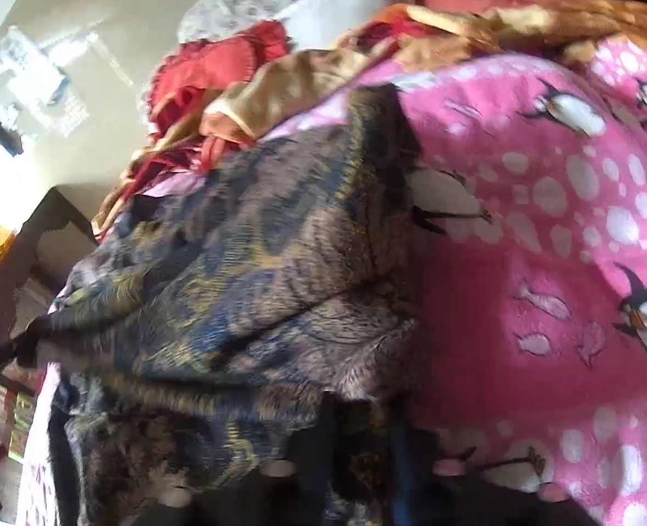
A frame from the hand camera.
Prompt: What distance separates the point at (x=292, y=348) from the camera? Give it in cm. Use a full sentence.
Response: Along the camera's viewing axis, the point at (x=292, y=348) is 12.5cm out.

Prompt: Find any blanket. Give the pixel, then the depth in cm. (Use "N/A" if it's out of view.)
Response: (x=599, y=257), 12.5cm

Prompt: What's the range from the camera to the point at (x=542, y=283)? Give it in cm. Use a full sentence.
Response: Judging by eye, the point at (x=542, y=283) is 11.9cm from the camera.

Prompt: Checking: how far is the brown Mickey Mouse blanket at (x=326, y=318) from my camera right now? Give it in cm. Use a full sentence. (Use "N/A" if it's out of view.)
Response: N/A

